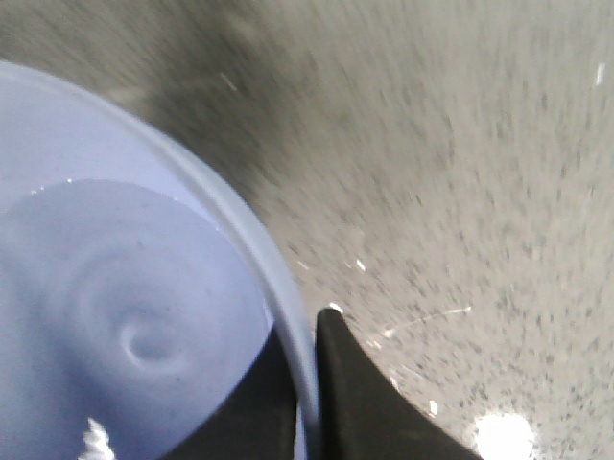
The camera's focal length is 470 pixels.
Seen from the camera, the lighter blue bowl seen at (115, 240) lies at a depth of 15.0 centimeters.
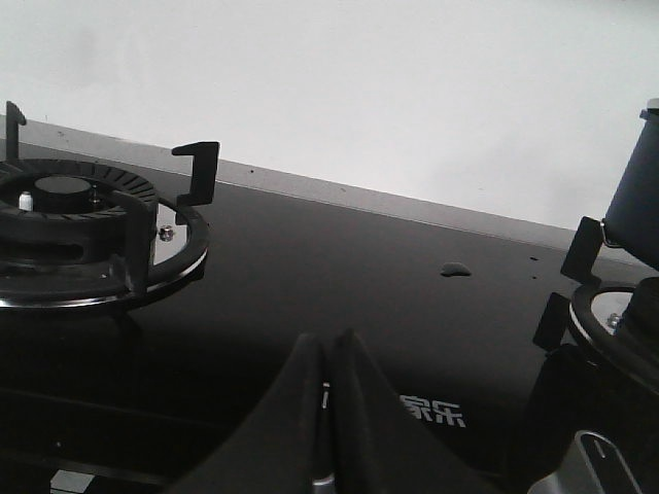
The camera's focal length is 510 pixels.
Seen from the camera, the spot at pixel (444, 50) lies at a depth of 52.3 centimeters.
